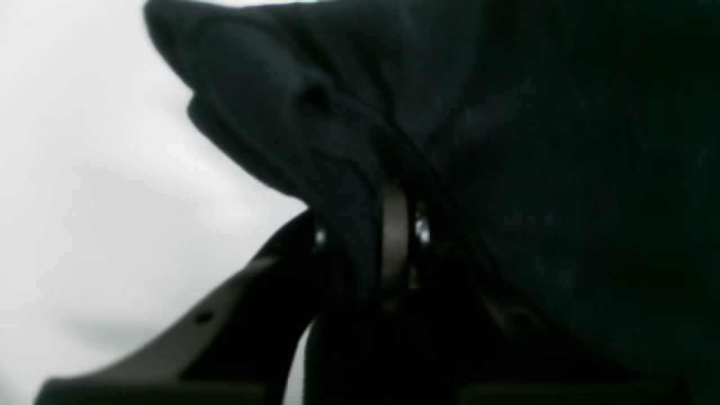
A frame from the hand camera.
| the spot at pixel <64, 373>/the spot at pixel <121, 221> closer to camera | spot at pixel <121, 221> |
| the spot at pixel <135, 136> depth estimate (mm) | 117 |
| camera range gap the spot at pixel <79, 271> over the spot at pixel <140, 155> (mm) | 24 |
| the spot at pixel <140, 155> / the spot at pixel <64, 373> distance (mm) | 155 |
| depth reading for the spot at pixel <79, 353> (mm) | 166 |
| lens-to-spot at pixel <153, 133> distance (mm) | 116 |
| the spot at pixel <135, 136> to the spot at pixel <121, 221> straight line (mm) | 39 |
